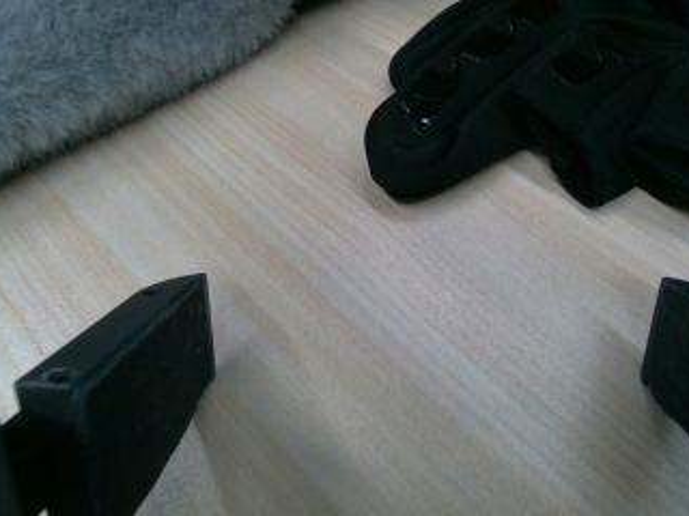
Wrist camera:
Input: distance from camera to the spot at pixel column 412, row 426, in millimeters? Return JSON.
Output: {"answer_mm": 93}
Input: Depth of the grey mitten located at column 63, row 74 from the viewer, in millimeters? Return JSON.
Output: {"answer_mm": 125}
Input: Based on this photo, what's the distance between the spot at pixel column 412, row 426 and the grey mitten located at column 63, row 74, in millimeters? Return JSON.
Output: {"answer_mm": 122}
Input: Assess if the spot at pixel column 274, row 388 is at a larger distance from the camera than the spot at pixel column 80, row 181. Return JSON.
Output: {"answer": false}
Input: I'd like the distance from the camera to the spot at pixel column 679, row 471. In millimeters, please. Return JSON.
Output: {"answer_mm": 85}
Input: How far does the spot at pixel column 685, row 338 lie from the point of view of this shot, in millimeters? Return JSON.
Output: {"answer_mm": 70}
